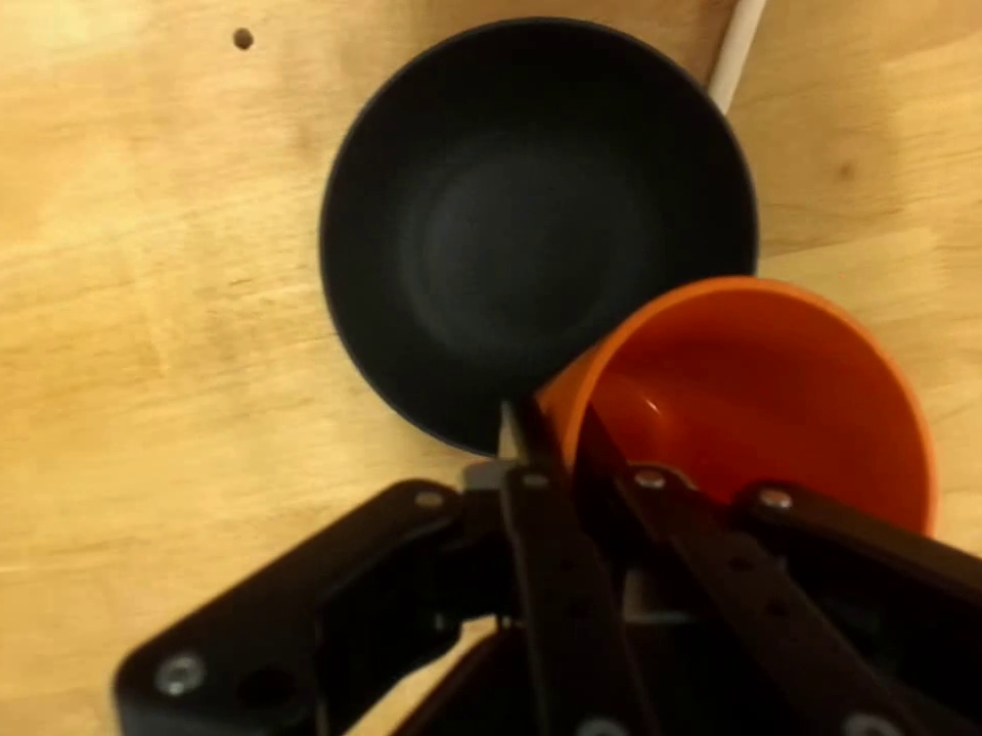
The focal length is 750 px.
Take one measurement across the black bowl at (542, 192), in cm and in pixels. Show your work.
Actual span ~ 16.7 cm
Edges: (340, 335), (697, 86)
Span in pixels = sqrt((697 - 340)**2 + (335 - 86)**2) = 435 px
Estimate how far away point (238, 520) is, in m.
0.384
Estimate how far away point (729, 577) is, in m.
0.095
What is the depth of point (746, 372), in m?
0.192
